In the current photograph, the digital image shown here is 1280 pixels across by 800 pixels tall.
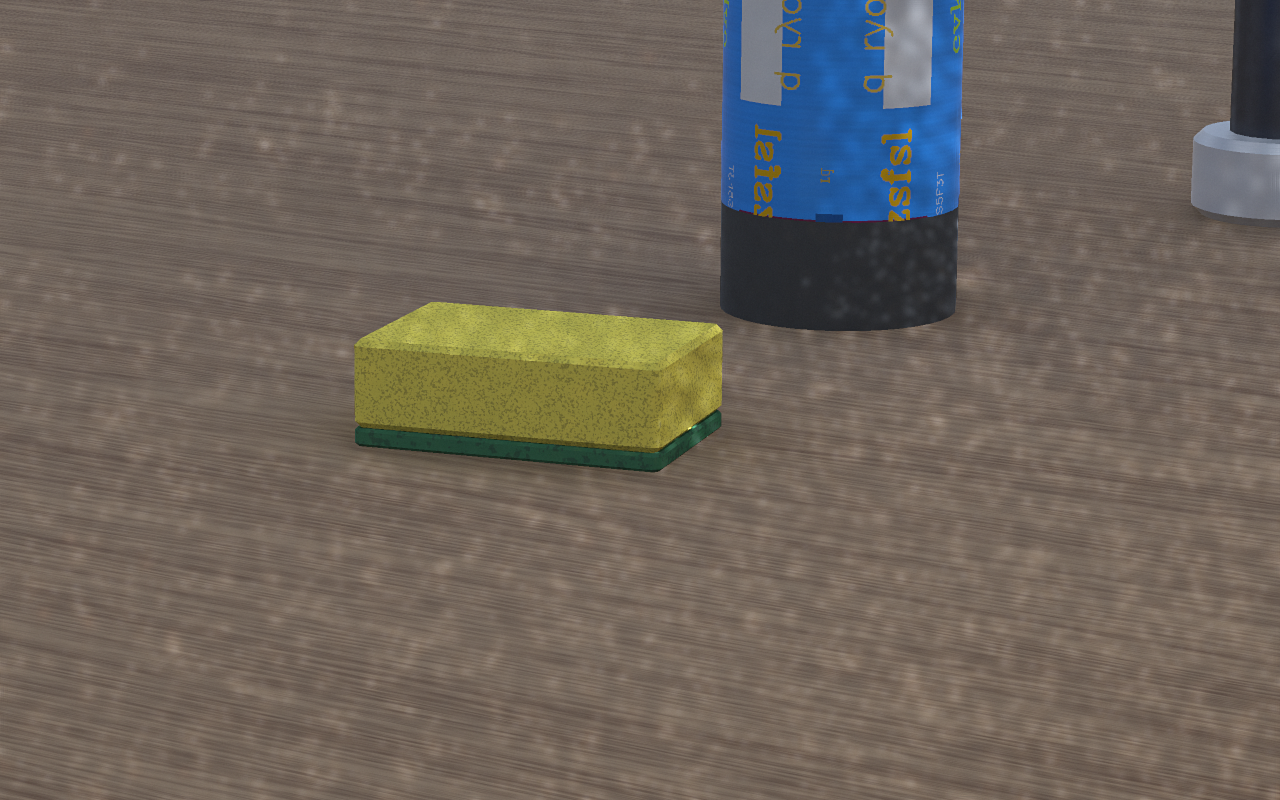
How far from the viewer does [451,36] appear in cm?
222.4

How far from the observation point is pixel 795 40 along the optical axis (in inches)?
57.74

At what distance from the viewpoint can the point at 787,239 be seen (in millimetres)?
1484

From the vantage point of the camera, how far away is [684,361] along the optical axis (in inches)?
50.87

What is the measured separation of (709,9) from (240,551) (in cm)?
119.9

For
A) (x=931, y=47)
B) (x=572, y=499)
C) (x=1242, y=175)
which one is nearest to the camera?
(x=572, y=499)

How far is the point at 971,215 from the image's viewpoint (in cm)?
171.5

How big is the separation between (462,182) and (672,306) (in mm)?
276

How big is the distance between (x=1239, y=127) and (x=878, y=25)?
29.5cm

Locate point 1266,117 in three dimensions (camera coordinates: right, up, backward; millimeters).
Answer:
(259, 117, -1696)

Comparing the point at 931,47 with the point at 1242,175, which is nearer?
the point at 931,47

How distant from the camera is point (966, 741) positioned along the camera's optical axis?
1014 mm

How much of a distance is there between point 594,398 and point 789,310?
8.83 inches

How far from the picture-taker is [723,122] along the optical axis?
1.507 meters

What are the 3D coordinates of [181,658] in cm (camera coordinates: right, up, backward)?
(-12.1, -6.8, -107.8)

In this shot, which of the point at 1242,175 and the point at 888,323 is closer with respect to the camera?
the point at 888,323

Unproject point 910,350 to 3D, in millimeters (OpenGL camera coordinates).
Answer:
(96, 18, -1456)

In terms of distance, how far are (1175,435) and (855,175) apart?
0.194 m

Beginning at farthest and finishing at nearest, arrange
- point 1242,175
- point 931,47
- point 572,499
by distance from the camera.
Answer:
point 1242,175 → point 931,47 → point 572,499

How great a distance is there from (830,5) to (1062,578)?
35.8 cm

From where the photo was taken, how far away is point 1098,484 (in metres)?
1.268

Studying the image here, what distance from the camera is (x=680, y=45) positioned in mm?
2198

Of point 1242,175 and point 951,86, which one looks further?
point 1242,175
